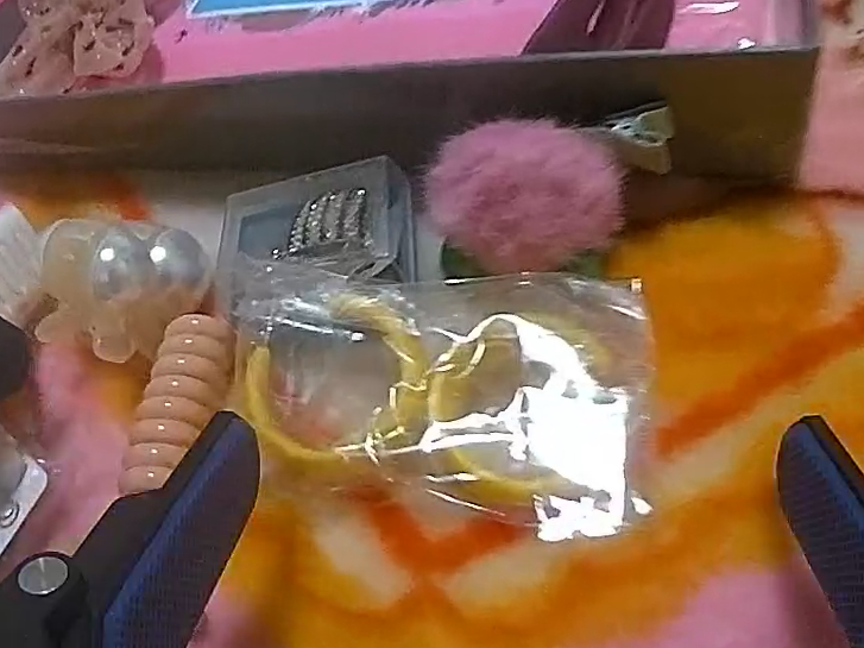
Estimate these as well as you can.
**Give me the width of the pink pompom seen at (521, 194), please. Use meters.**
The pink pompom seen at (521, 194): about 0.041 m.

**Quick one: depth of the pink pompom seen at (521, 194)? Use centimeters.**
The pink pompom seen at (521, 194) sits about 14.6 cm away.

